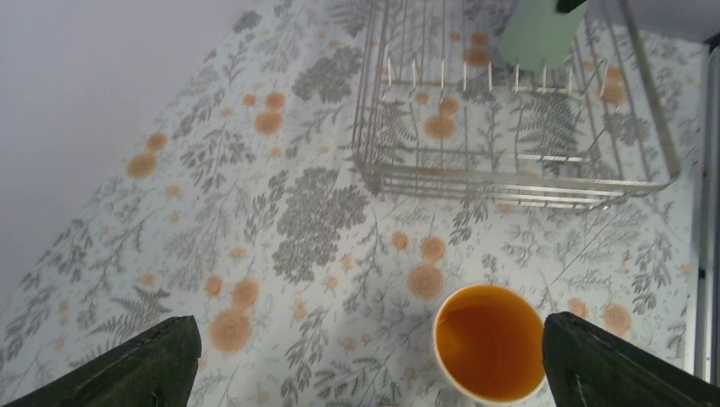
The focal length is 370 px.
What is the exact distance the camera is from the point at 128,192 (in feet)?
1.576

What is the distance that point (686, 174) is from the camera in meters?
0.455

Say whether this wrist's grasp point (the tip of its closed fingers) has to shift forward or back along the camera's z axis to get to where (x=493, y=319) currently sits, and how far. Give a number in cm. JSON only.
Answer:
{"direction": "forward", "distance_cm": 24.9}

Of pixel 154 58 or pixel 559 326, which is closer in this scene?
pixel 559 326

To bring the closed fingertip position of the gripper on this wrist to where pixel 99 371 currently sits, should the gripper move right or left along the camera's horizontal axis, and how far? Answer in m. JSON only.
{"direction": "left", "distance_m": 0.048}

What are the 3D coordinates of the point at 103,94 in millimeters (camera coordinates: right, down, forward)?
(-318, -133, 447)

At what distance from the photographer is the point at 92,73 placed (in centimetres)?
42.5

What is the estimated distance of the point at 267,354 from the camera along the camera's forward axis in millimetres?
384

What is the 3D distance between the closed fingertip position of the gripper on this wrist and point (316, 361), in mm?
317

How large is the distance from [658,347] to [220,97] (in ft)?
2.040

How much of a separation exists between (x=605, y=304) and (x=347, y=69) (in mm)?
452

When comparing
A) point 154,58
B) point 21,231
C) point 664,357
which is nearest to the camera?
point 664,357

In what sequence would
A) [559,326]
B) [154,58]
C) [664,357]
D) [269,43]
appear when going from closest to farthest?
1. [559,326]
2. [664,357]
3. [154,58]
4. [269,43]

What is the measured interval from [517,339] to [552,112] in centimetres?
33.7

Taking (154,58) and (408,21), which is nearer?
(154,58)

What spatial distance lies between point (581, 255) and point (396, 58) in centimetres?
37.5

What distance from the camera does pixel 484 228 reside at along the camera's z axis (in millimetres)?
435

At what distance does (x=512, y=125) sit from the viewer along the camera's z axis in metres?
0.499

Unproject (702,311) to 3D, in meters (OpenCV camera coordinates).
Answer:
(0.359, 0.115, 0.383)

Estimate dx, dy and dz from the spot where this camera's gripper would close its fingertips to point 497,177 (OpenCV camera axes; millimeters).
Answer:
(124, -57, 244)

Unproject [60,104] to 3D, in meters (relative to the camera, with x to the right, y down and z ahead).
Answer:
(-0.336, -0.109, 0.406)

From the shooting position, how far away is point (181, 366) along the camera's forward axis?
88 mm

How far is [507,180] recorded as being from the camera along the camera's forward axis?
343 millimetres

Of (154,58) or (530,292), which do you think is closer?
(530,292)

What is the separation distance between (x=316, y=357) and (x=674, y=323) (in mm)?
375

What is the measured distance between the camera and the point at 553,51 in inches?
18.54

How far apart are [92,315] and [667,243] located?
66.0cm
